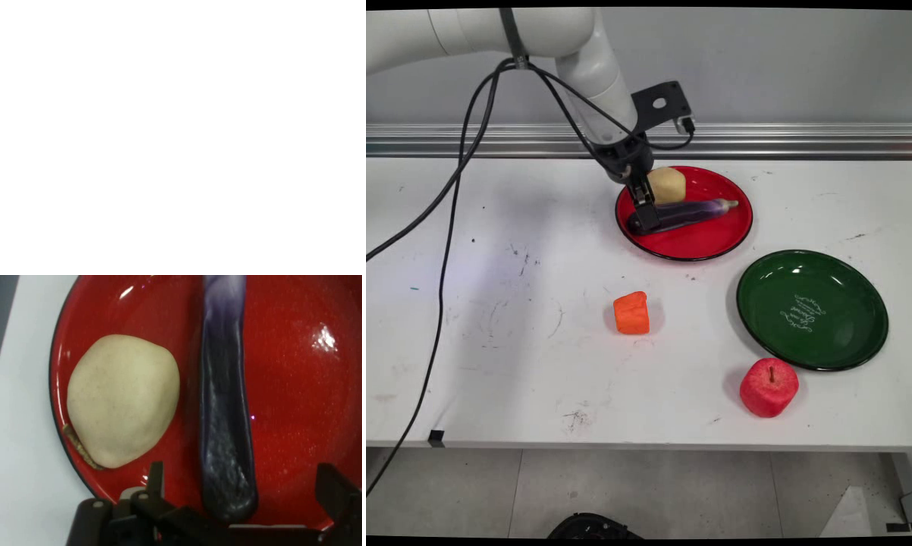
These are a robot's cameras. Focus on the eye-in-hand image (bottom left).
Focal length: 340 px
Need depth of the potato at column 121, row 424 from the camera. A rough figure will do. Reply in plain English.
From the lens, the potato at column 121, row 424 is about 21 centimeters away.

need width of the potato at column 121, row 424
A rough figure will do. Reply in plain English.
In reality, the potato at column 121, row 424 is 7 centimeters wide.

